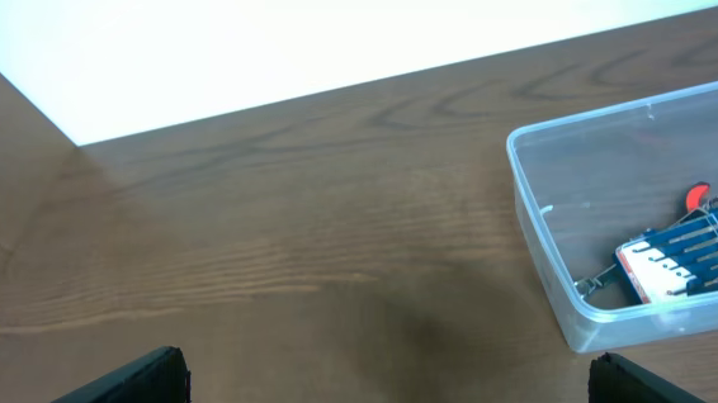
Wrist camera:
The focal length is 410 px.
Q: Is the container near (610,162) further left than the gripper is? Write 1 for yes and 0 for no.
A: 0
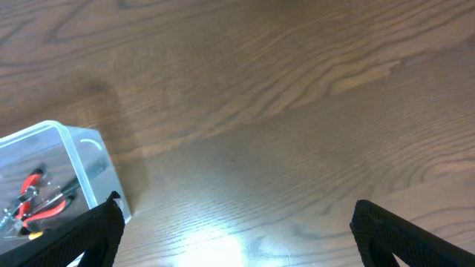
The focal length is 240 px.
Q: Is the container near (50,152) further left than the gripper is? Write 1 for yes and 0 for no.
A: 1
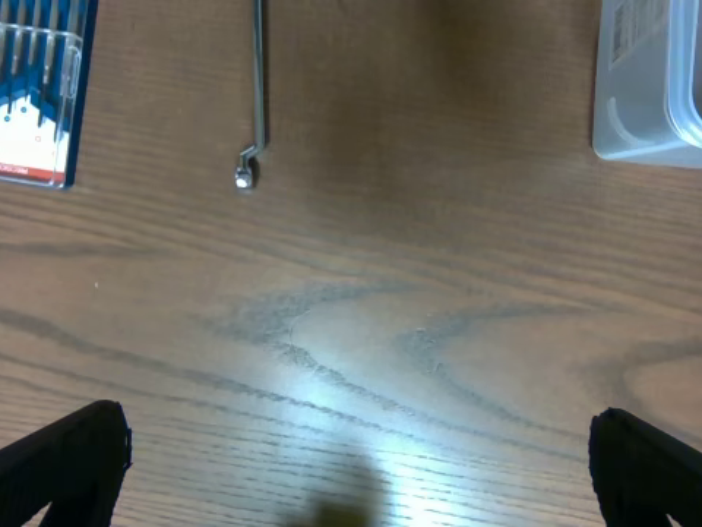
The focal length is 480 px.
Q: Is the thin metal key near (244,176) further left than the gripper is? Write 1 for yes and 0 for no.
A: 1
